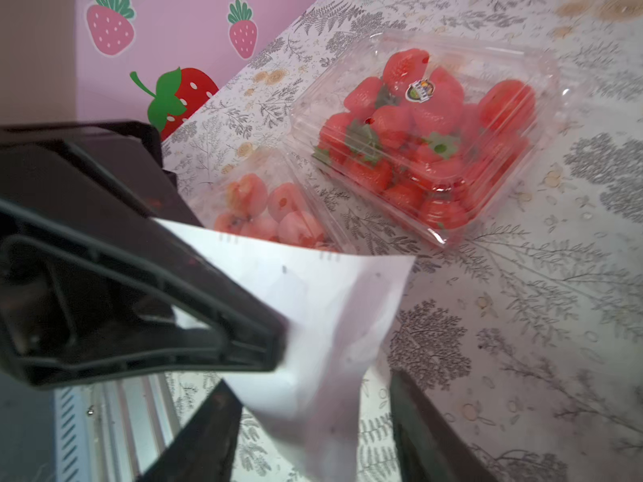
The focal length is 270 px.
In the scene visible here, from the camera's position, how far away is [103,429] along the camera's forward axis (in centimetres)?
27.4

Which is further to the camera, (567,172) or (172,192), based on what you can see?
(567,172)

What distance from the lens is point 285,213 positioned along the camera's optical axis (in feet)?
0.86

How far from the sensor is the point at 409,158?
0.23m

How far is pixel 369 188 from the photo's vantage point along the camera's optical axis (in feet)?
0.78

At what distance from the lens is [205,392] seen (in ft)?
0.84

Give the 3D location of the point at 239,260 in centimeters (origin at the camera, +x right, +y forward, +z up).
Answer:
(-2.0, 6.6, -0.4)

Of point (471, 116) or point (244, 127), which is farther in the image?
point (244, 127)

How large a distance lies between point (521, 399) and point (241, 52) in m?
0.70

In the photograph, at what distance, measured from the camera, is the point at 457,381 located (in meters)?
0.20

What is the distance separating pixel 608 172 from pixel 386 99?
18.9 centimetres

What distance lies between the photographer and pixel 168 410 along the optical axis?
262mm

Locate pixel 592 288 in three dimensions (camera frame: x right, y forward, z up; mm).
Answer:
(189, 195, -31)

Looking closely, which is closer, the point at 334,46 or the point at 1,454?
the point at 1,454

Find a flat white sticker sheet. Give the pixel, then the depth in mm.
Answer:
[329,301], 64 mm

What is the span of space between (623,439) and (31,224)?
11.02 inches

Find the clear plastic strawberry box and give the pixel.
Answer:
(433, 138)

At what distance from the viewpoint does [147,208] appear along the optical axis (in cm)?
7.0

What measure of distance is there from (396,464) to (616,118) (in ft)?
1.06
